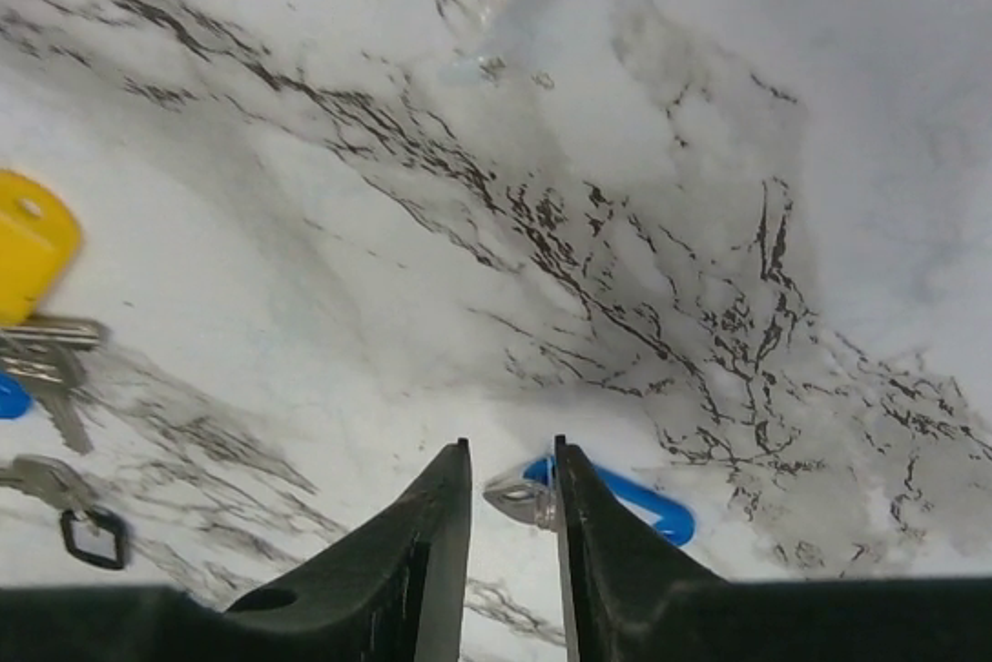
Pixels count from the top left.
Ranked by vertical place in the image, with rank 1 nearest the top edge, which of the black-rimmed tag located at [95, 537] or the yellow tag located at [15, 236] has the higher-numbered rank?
the black-rimmed tag
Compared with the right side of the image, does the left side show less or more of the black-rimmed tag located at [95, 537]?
more
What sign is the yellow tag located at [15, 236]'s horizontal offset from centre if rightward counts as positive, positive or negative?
negative
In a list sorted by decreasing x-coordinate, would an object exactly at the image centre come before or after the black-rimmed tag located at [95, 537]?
before
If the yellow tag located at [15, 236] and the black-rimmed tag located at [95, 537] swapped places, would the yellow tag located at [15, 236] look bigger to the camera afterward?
no
